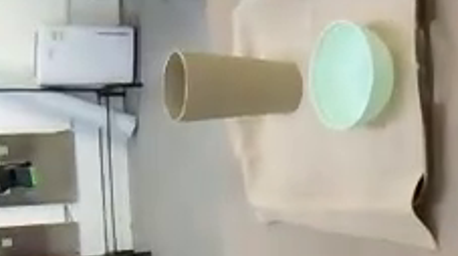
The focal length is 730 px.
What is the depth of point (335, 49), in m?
0.771
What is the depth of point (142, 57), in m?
4.045
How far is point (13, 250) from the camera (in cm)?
395.3
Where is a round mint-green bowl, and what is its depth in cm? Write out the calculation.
Location: (352, 67)
Opposite edges: (352, 23), (352, 128)
Span in pixels = 128 - 23 = 105 px
Physical span ≈ 10.9 cm
Distance from the camera = focal length × physical span / span in pixels = 730 × 10.9 / 105 = 75.8 cm
